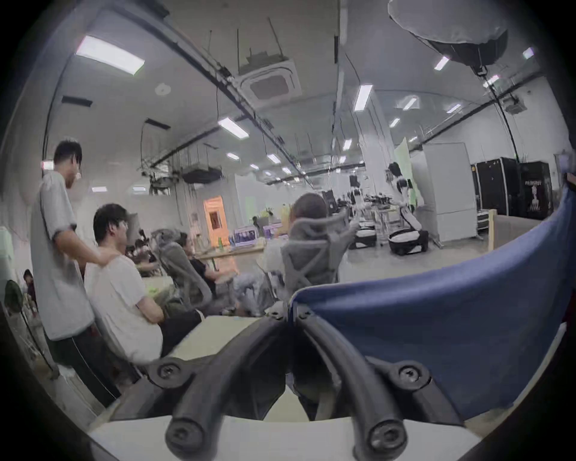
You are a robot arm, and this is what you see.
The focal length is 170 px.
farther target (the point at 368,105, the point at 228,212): the point at 228,212
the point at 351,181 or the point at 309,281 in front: the point at 309,281
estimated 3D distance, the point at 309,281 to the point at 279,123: 7.27 metres
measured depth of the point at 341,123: 6.22 metres
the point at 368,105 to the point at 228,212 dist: 7.02 metres
